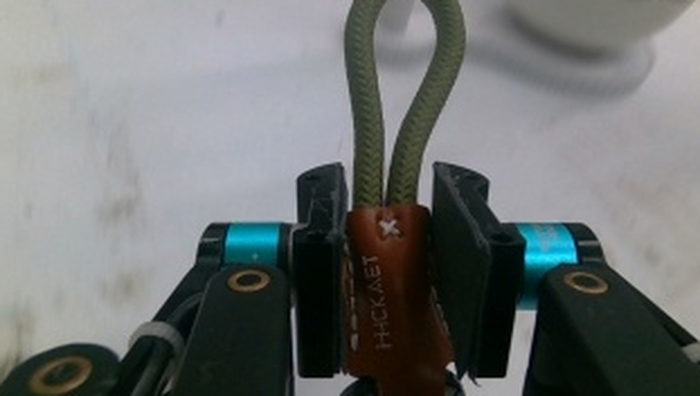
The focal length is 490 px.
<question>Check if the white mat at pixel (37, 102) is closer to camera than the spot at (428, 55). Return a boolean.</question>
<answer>True</answer>
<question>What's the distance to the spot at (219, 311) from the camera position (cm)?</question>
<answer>About 6.8cm.</answer>
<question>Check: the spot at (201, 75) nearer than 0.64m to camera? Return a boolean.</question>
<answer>True</answer>
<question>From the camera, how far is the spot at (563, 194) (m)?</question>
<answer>About 0.267m.</answer>
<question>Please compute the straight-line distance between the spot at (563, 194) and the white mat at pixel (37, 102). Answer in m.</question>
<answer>About 0.273m.</answer>
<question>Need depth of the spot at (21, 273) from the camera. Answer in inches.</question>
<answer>About 6.9in.</answer>
